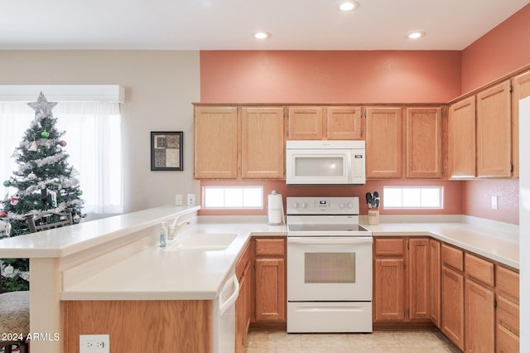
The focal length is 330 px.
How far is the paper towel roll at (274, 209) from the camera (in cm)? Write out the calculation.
Edges: (274, 190), (276, 225)
Real size ~ 34.1 cm
Apparent size = sqrt((276 - 274)**2 + (225 - 190)**2) = 35 px
Distance = focal length * real size / apparent size = 330 * 34.1 / 35 = 321.5 cm
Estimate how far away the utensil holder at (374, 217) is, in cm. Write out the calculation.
Edges: (373, 208), (373, 225)
Real size ~ 16.8 cm
Apparent size = 225 - 208 = 17 px
Distance = focal length * real size / apparent size = 330 * 16.8 / 17 = 326.1 cm
